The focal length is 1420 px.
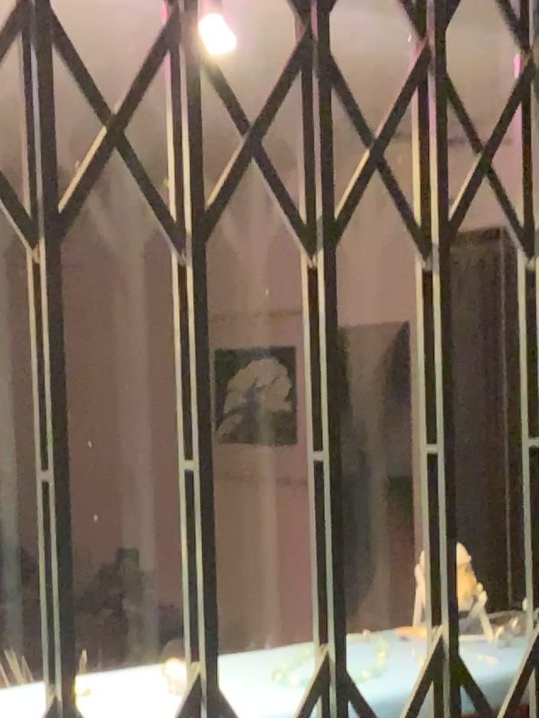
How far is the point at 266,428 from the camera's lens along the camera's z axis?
423 cm

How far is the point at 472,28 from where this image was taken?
2.60 m

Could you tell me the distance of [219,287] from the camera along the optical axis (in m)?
4.21

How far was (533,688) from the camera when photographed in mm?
1695

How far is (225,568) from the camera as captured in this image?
4162mm

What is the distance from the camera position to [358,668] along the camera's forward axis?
1681mm

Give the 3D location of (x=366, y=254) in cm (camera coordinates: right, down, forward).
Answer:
(26, -28, 382)

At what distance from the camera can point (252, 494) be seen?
13.8 ft

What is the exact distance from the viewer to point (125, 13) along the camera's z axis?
2.37 m

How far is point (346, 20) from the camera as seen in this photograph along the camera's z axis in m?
2.60
